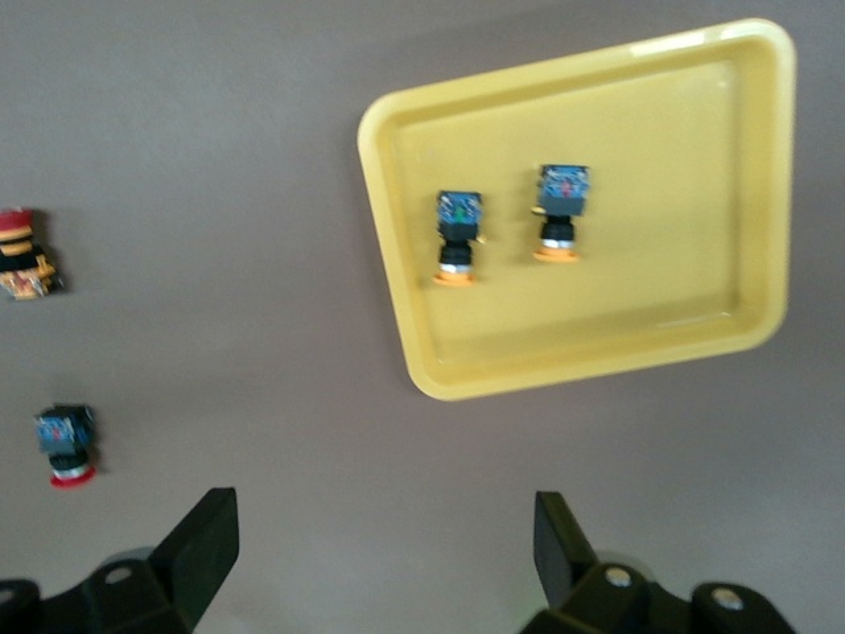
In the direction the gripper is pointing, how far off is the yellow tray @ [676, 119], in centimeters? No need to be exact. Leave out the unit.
27
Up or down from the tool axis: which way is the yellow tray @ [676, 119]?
up
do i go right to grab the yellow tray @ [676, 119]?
Yep.
